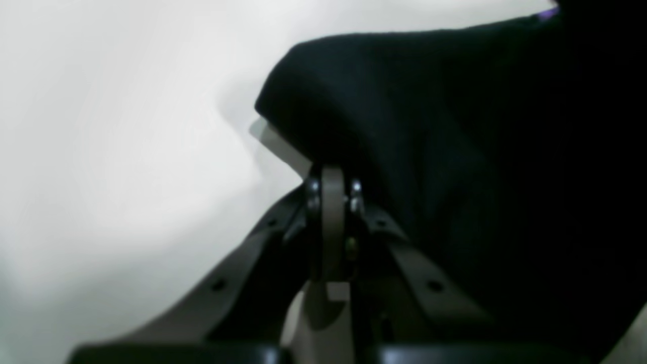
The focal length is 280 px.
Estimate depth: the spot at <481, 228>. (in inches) 5.5 in
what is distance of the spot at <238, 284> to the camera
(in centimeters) 6.2 cm
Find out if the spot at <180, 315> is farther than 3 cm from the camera yes
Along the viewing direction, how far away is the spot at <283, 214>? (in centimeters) 9.3 cm
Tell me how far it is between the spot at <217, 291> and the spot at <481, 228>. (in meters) 0.129 m
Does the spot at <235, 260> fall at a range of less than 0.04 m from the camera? no
